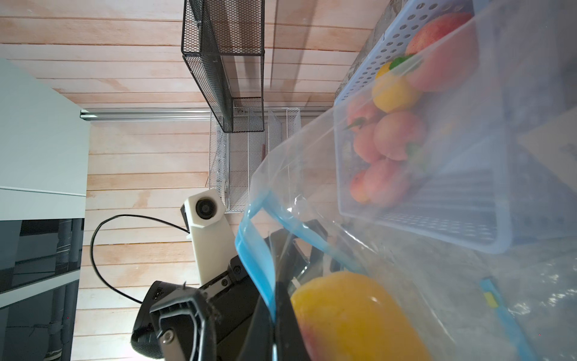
Tell me which of point (80, 335) and point (501, 161) sits nearer to the lens. Answer: Point (501, 161).
Work out how far point (175, 66) is from the camera's viewpoint. Use inches. Answer: About 23.0 in.
Is point (291, 34) nearer than 36 in to the camera or not? Reply YES or NO. Answer: YES.
What's the range from the camera to point (86, 279) (inches)? Answer: About 28.4 in.
How far is point (117, 205) from point (91, 156) (inches)? Answer: About 8.3 in.
I want to know how far point (117, 205) is from the camera. Use inches. Answer: About 30.0 in.
How far would I have to move to get from point (501, 161) to point (291, 34) in a straight line (inches)? Answer: About 18.6 in.
I'd like the distance from the camera to point (91, 156). Use inches. Answer: About 30.8 in.
